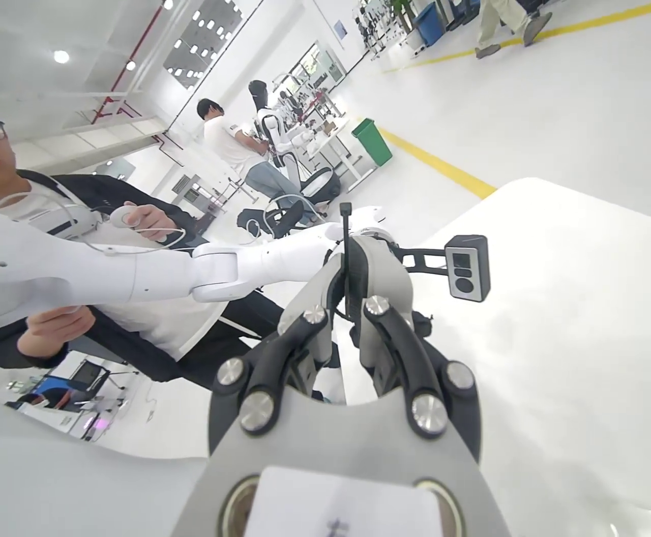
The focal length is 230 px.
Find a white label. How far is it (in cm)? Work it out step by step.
Location: (346, 501)
Opposite edges: (253, 501), (439, 501)
Size in the image = 439 - 253 = 186 px
True size ≈ 3.9 cm
Distance from the camera = focal length · true size / size in the image = 230 · 3.9 / 186 = 4.8 cm
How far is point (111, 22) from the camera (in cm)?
416.3
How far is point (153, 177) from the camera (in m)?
5.936
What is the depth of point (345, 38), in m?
5.911
